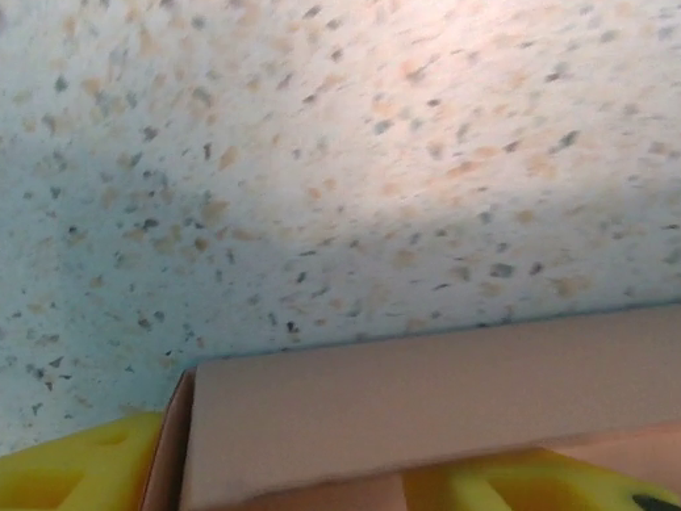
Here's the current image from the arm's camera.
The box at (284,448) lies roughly 1in from the fingertips.
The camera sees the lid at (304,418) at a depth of 3in.
